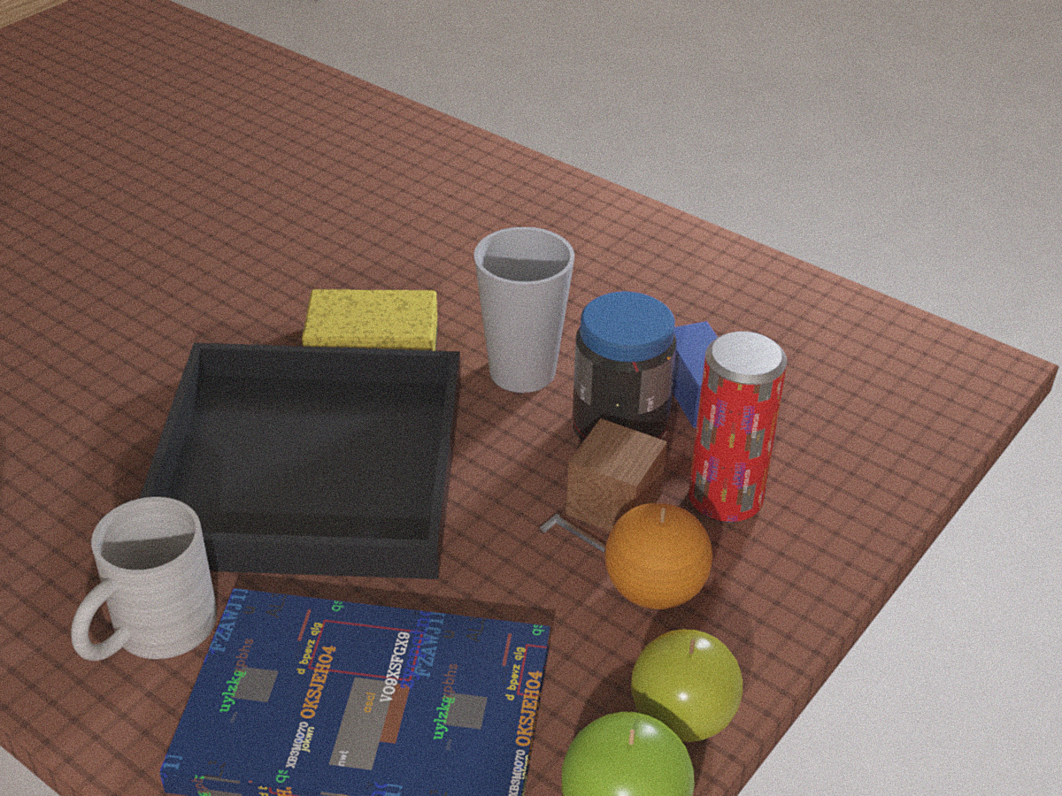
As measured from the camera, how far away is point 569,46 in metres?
2.968

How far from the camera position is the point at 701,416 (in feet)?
3.098

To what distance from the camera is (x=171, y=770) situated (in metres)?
0.802

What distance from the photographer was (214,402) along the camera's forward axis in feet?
3.518

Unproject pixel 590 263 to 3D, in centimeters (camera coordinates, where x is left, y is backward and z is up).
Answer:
(-5.2, -122.6, 11.7)

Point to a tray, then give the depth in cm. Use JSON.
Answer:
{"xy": [313, 457], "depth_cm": 102.7}

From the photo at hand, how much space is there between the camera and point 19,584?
0.934 metres

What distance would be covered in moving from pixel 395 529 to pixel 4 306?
42.5cm

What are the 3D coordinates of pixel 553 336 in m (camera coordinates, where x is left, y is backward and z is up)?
(-0.017, -1.062, 0.046)

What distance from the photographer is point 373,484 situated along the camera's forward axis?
1007 mm

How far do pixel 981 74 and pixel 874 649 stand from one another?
1595mm

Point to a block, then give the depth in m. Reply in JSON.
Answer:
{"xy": [614, 474], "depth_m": 0.949}

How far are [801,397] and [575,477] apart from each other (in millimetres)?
227

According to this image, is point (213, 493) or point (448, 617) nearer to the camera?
point (448, 617)

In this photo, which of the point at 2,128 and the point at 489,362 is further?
the point at 2,128

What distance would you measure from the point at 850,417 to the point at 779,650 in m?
0.244

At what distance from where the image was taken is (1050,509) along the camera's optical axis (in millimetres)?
1932

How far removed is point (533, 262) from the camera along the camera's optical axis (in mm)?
1081

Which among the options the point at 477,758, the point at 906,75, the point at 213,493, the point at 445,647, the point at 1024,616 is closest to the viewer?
the point at 477,758
